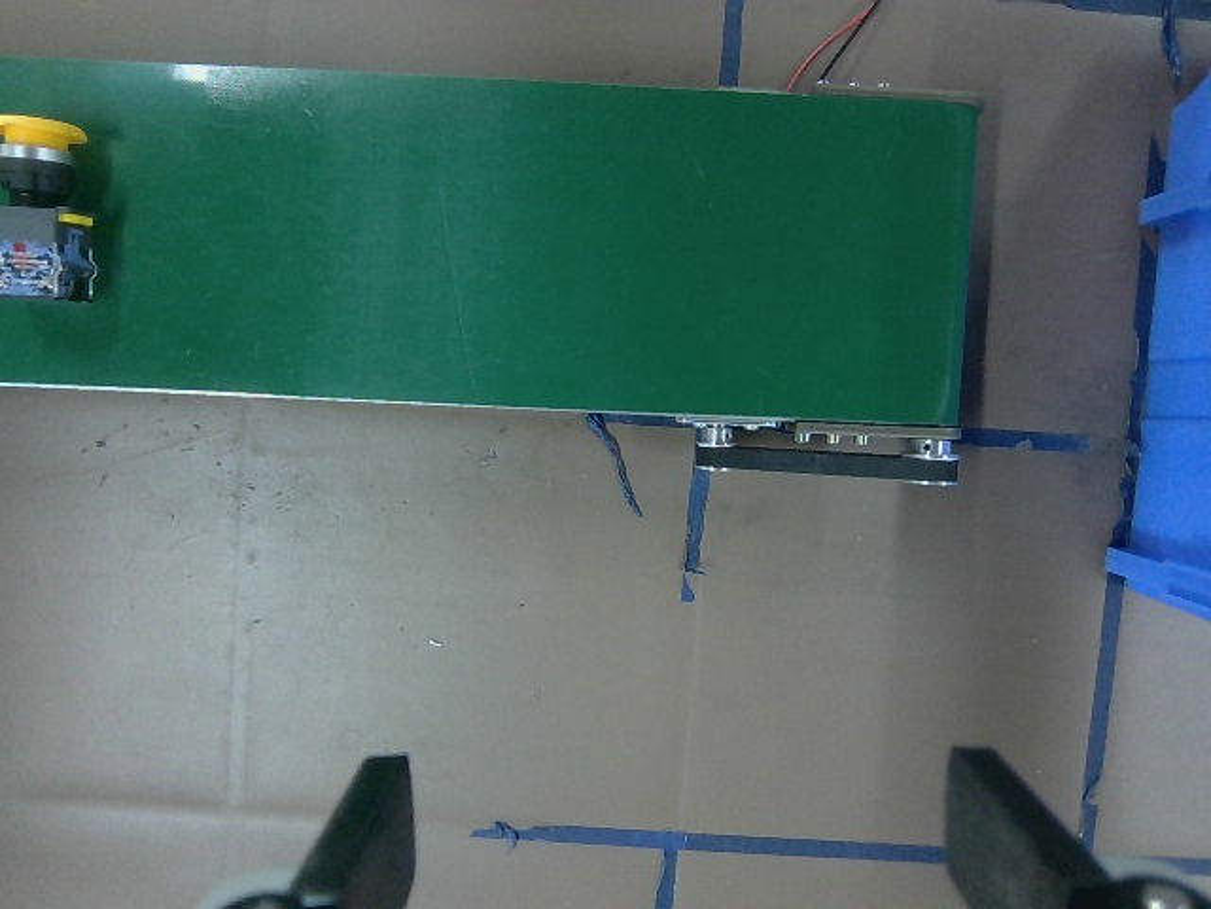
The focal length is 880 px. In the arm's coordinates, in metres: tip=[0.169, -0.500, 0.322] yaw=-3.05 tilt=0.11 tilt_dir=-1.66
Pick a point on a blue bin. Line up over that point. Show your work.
Blue bin: pixel (1162, 559)
Going straight down, the gripper lands at: (622, 558)
Offset right in the picture ≈ 0.278 m
Offset up in the picture ≈ -0.003 m
Picture right, in the arm's axes = (cos(yaw), sin(yaw)) = (cos(-3.05), sin(-3.05)) = (-0.996, -0.091)
Picture up, in the arm's axes = (-sin(yaw), cos(yaw)) = (0.091, -0.996)
Move = offset right × picture right + offset up × picture up = 0.278 × (-0.996, -0.091) + (-0.003) × (0.091, -0.996) = (-0.277, -0.022) m
Goal = tip + move = (0.169, -0.500) + (-0.277, -0.022) = (-0.108, -0.522) m
Distance to move = √((-0.277)² + (-0.022)²) = 0.278 m
Lined up before the move (within 0.02 m)? 0.278 ≥ 0.02, so no
